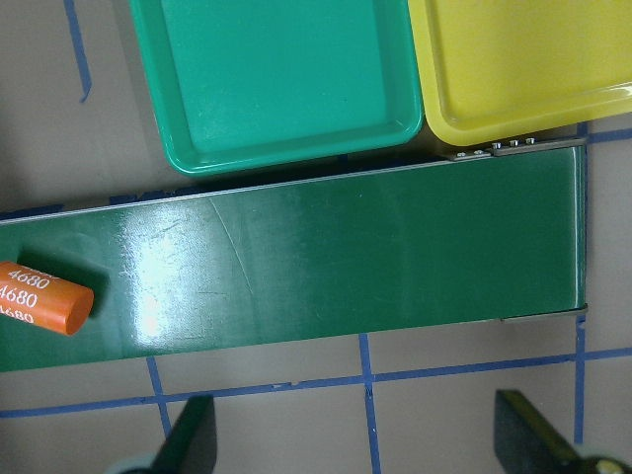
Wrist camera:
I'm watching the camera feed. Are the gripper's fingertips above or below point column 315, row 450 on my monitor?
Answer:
Above
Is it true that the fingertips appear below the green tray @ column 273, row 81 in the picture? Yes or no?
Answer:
Yes
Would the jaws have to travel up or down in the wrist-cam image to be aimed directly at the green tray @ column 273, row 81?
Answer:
up
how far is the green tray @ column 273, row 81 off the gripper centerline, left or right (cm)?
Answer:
5.7 to the left
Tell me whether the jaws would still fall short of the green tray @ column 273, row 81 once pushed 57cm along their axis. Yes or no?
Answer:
No
